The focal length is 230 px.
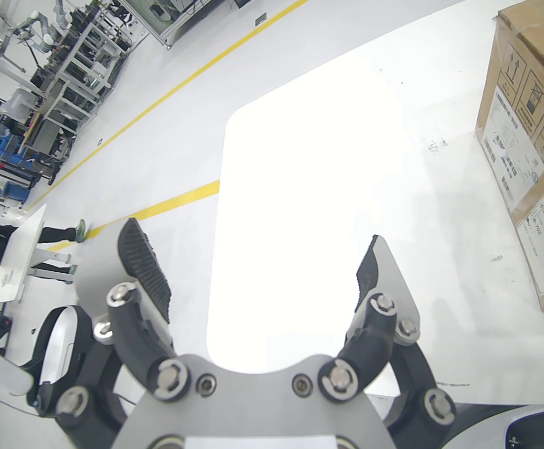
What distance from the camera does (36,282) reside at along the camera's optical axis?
2541mm

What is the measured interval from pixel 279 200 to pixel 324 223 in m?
0.100

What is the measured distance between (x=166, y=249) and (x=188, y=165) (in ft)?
2.131

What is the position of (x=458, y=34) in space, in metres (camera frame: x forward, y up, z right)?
(0.355, 0.313, 0.309)

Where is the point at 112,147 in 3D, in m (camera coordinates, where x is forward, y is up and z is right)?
(2.679, 0.972, -2.002)

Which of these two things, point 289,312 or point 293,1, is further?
point 293,1

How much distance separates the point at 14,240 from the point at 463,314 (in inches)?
94.26

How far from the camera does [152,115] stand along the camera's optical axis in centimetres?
237.2

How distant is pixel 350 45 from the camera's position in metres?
1.280

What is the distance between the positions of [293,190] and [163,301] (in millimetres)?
343

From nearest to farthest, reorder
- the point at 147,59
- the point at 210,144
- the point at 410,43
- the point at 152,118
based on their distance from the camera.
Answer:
the point at 410,43
the point at 210,144
the point at 152,118
the point at 147,59

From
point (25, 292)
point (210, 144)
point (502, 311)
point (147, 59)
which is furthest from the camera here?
point (147, 59)

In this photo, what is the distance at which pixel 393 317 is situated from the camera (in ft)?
0.262

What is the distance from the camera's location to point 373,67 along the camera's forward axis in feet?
1.373

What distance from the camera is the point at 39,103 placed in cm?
351.7

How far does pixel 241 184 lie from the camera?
0.491 meters

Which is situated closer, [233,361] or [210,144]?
[233,361]

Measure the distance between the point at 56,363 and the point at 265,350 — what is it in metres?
1.682

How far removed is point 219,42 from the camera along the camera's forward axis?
2.104m

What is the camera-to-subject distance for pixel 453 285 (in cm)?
26.7

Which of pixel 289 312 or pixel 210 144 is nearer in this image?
pixel 289 312

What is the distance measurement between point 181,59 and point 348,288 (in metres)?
3.121

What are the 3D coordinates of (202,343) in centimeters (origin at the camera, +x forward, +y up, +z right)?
(110.8, -60.1, -34.9)
